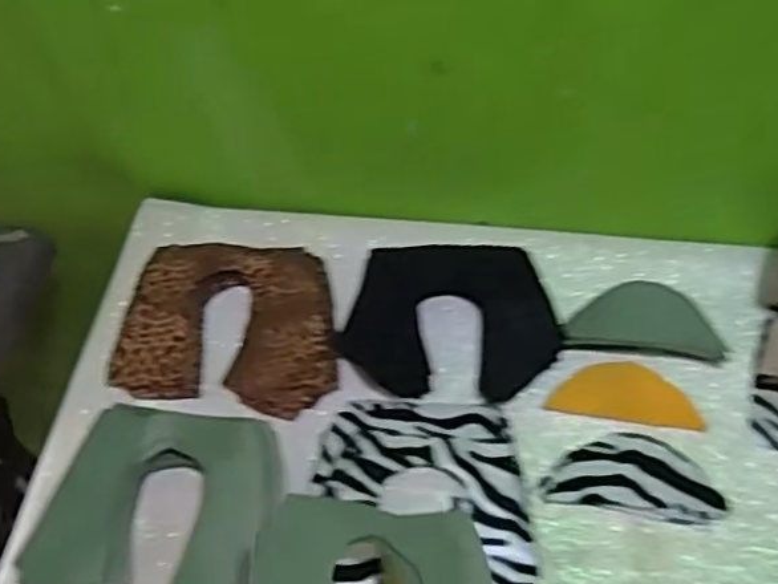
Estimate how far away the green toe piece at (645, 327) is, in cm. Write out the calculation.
Endpoints: (563, 327), (725, 344)
Physical size ~ 12.4 cm
Apparent size = sqrt((725 - 563)**2 + (344 - 327)**2) = 163 px
Focal length ~ 820 px
Depth = focal length * physical size / apparent size = 820 * 12.4 / 163 = 62.4 cm
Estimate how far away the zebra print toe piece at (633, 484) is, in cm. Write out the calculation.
Endpoints: (541, 480), (728, 511)
Physical size ~ 13.2 cm
Apparent size = sqrt((728 - 541)**2 + (511 - 480)**2) = 190 px
Depth = focal length * physical size / apparent size = 820 * 13.2 / 190 = 57.0 cm
